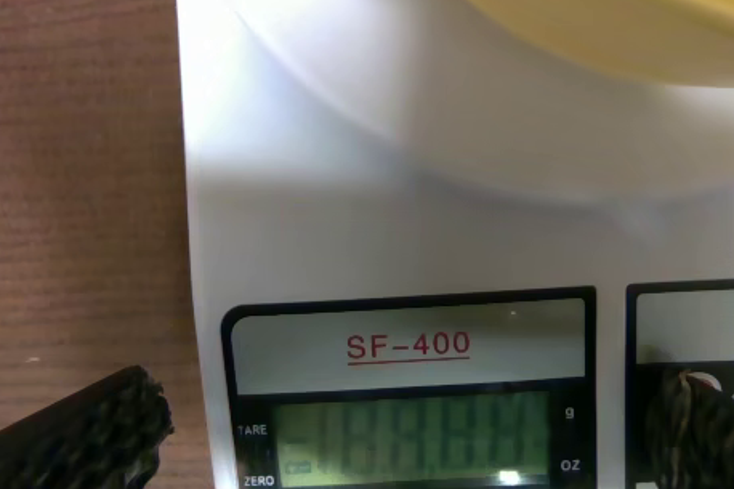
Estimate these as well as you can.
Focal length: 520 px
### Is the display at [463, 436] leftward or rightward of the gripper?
right

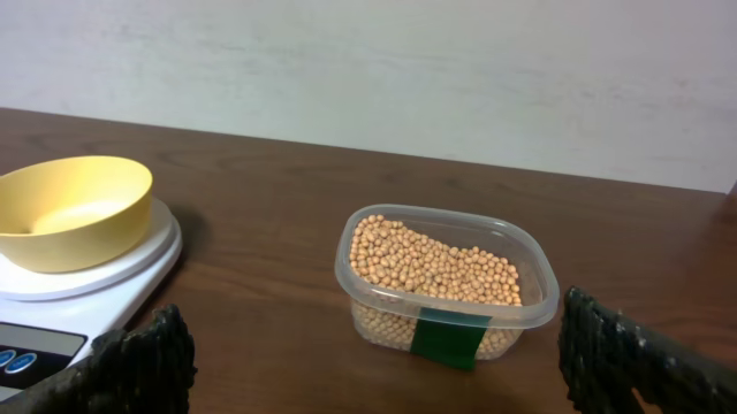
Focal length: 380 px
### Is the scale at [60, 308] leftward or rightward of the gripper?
left

